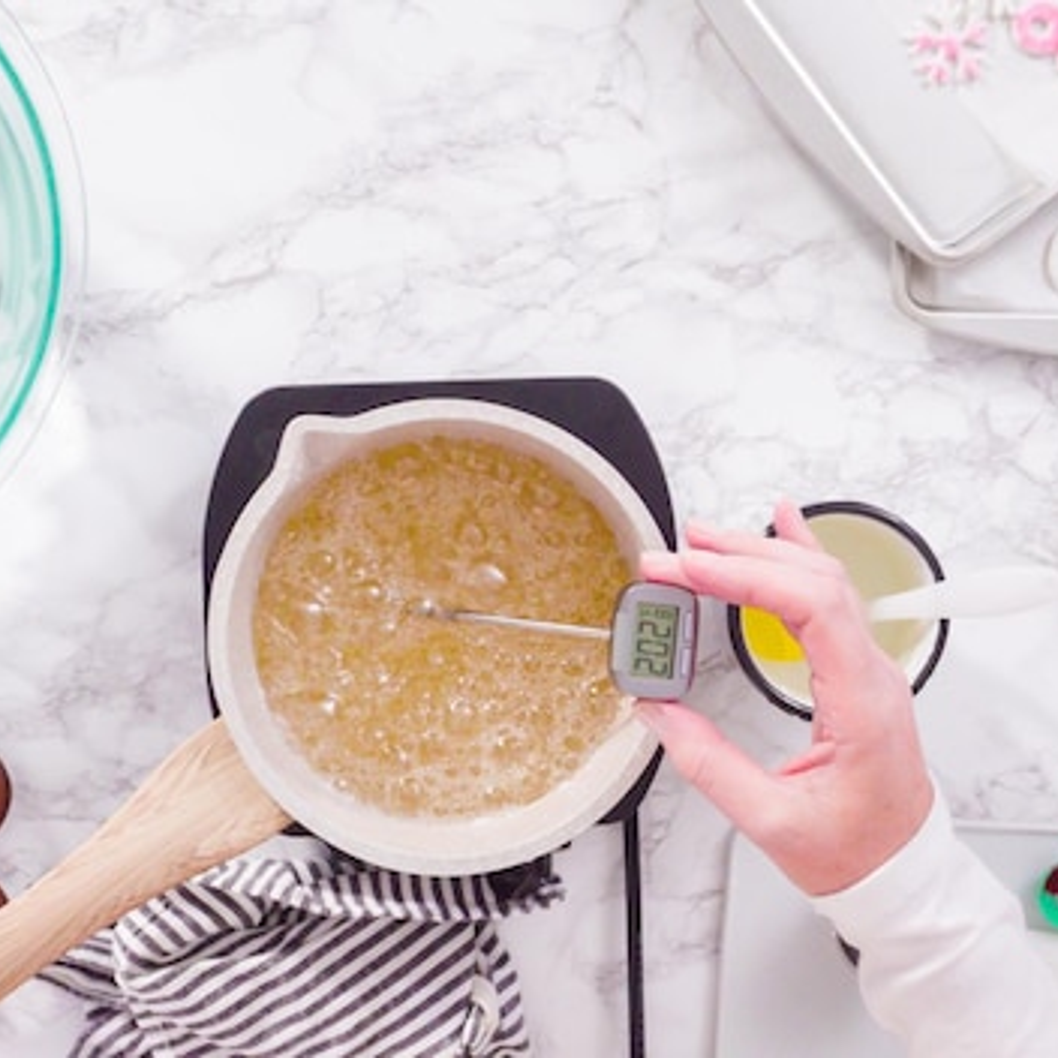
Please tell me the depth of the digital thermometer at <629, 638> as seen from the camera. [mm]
Its depth is about 1091mm.
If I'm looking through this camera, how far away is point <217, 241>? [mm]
Point <217, 241> sits about 1228mm away.
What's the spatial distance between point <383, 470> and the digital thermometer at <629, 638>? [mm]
Looks like 146mm.
